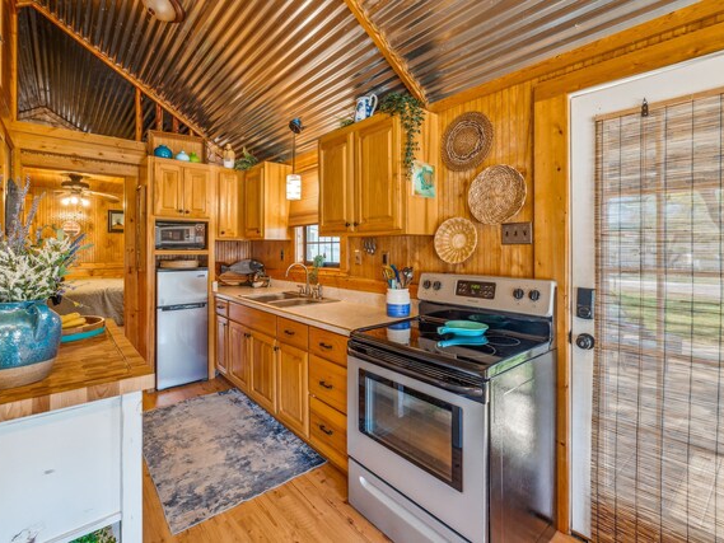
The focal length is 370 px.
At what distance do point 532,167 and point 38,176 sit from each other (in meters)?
8.34

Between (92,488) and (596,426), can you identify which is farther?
(596,426)

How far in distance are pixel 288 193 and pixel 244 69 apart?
1.12 meters

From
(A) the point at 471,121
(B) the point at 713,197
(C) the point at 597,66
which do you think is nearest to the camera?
(B) the point at 713,197

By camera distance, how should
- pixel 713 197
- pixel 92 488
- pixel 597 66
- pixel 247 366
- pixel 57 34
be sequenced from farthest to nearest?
1. pixel 57 34
2. pixel 247 366
3. pixel 597 66
4. pixel 713 197
5. pixel 92 488

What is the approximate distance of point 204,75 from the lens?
3.45 m

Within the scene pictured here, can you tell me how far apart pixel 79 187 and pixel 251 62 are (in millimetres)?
5253

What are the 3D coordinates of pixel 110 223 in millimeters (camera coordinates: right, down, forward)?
(-5263, -1010, 7397)

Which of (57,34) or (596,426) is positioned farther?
(57,34)

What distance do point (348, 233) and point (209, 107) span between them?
8.15 ft

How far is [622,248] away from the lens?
168 cm

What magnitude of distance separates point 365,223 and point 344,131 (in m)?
0.69

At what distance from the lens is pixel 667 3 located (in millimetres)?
1540

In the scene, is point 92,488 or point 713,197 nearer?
point 92,488

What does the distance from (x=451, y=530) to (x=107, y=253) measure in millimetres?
8385

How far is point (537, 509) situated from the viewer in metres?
1.71

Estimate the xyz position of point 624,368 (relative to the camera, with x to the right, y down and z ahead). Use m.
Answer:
(1.17, 0.43, 1.69)

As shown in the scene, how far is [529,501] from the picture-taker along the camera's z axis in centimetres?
165

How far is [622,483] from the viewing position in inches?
66.4

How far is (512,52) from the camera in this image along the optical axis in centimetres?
198

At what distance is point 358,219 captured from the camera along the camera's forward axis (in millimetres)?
2522

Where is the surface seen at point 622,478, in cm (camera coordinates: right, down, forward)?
(116, 93, 169)

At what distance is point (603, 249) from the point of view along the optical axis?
1734 millimetres
